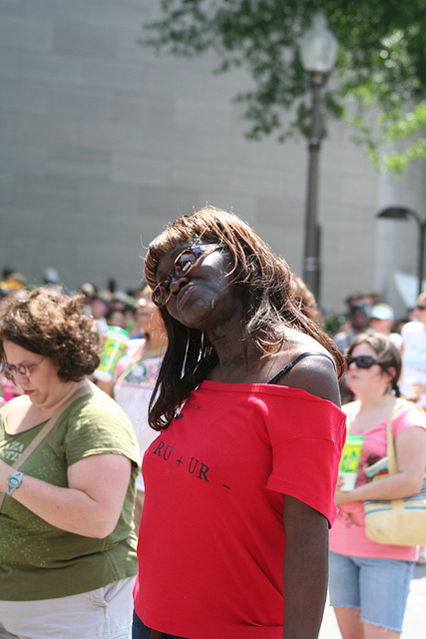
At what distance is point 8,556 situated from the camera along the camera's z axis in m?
2.64

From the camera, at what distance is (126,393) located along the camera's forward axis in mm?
4422

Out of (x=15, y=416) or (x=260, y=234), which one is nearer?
(x=15, y=416)

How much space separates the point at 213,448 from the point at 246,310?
1.26ft

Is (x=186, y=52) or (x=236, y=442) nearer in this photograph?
(x=236, y=442)

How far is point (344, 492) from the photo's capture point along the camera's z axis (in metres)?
3.52

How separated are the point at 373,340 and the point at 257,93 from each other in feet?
34.4

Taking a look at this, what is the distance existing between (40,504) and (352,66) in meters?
11.6

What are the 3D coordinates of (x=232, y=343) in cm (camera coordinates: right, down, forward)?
(5, 6, 190)

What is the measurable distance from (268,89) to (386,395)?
10499 mm

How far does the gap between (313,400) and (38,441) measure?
4.71 ft

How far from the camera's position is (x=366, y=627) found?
3.33m

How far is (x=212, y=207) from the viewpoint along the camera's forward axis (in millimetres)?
2055

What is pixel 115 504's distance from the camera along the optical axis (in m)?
2.62

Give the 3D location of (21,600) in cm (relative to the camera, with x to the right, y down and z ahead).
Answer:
(-68, 100, 260)

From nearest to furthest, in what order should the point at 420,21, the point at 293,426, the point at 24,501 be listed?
the point at 293,426
the point at 24,501
the point at 420,21

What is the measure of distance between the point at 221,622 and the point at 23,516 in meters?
1.15

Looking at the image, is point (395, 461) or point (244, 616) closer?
point (244, 616)

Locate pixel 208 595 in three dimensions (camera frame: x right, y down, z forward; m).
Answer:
(-0.01, 0.65, 1.74)

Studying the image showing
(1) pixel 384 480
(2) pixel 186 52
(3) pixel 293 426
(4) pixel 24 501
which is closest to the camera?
(3) pixel 293 426

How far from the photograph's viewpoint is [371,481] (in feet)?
11.8

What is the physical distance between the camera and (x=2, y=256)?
1770 centimetres

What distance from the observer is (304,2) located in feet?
38.0
